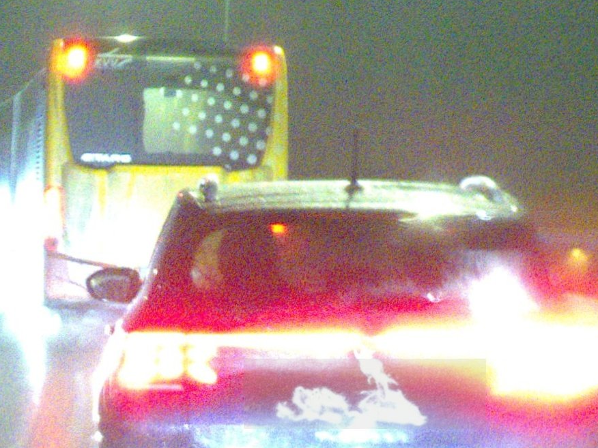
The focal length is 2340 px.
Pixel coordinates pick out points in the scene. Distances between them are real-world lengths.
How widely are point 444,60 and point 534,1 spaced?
0.32 metres

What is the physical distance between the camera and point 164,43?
2355cm

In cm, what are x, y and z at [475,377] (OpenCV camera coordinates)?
(52, 45, 683)

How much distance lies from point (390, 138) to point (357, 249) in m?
0.39

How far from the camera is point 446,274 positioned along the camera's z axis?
688 centimetres

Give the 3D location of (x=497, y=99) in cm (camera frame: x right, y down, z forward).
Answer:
(59, -37, 689)

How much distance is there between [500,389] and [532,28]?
107cm

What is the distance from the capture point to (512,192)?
22.4 feet

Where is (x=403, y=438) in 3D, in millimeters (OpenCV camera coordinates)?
(303, 621, 6822)

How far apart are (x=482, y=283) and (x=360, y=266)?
1.20 ft

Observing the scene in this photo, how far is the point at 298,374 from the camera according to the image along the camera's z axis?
6835 millimetres

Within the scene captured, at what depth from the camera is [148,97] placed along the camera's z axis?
2347cm

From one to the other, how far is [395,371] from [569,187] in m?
0.76

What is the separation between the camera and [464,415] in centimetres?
683

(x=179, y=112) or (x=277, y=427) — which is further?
(x=179, y=112)

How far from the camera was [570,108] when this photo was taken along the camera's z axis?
6.90 meters

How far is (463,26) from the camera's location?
6.94m

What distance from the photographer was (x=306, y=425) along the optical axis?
6.79 meters

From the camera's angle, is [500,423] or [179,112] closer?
[500,423]

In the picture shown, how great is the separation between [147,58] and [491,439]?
666 inches

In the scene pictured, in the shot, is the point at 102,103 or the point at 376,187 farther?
the point at 102,103
